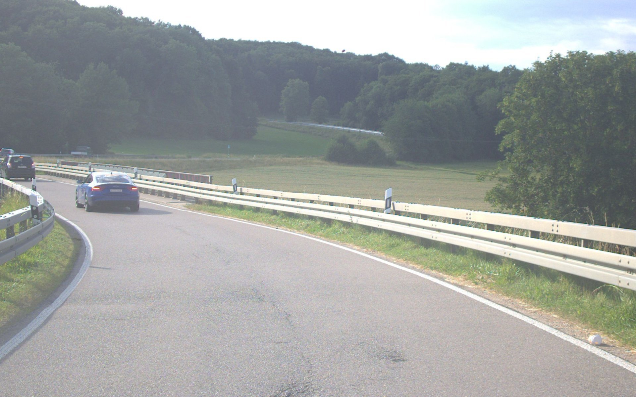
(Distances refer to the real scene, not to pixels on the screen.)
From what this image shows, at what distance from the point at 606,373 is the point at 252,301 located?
6.05 metres

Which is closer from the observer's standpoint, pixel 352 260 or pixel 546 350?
pixel 546 350

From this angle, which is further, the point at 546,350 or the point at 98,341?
the point at 98,341

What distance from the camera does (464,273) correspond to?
1651 centimetres

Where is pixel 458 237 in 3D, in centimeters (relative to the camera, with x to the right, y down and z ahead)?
(224, 67, 1777)

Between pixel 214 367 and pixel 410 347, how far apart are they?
5.98 feet

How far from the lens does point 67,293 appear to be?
50.6ft

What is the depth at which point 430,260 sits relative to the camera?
18735 millimetres

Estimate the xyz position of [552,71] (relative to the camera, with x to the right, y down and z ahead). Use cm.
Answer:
(1133, -585, 5436)

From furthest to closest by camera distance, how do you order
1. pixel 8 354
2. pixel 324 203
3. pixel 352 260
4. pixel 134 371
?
pixel 324 203 > pixel 352 260 > pixel 8 354 > pixel 134 371

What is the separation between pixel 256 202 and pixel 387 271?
1895 cm

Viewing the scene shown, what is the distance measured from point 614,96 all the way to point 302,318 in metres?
42.4

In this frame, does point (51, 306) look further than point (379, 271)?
No

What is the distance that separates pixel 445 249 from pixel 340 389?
39.1 feet

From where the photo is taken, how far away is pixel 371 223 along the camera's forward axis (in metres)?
24.2

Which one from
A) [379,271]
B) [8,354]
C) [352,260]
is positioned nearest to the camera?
[8,354]

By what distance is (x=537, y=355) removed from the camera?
945 cm

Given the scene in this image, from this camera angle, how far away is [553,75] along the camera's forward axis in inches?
2135

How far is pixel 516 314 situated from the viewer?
12142 millimetres

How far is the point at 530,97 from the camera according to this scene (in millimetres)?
54824

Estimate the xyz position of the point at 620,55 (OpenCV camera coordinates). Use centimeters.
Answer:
(1428, -648, 5318)

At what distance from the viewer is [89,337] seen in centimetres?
1100

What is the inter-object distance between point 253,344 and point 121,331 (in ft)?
5.87
